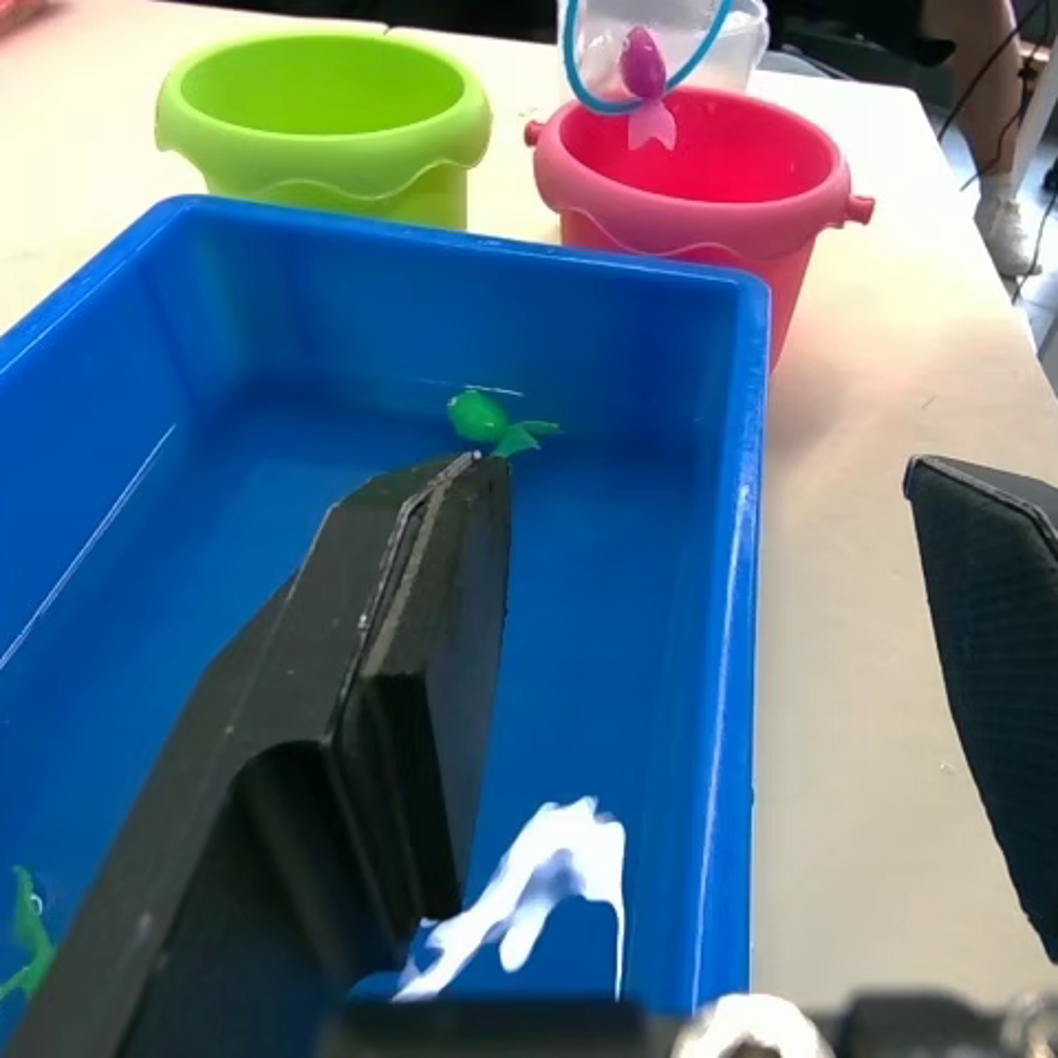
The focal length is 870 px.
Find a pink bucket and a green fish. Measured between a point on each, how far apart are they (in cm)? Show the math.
Pink bucket: at (752, 181), depth ~ 36.0 cm
Green fish: at (477, 417), depth ~ 28.8 cm
Difference across the image ~ 14.6 cm
Depth difference = 36.0 - 28.8 = 7.2 cm
Distance = sqrt(difference across the image**2 + depth difference**2) = sqrt(14.6**2 + 7.2**2) = 16.3 cm
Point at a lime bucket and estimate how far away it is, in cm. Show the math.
Position in the image: (375, 144)
Edge pixels: (159, 93), (486, 141)
Span in the image = sqrt((486 - 159)**2 + (141 - 93)**2) = 331 px
Real span ~ 11.1 cm
Distance = focal length * real span / span in the image = 870 * 11.1 / 331 = 29.2 cm
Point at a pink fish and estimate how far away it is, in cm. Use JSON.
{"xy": [644, 71], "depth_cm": 31.6}
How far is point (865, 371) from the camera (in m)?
0.391
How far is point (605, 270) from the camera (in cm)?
27.0
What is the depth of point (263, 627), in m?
0.060
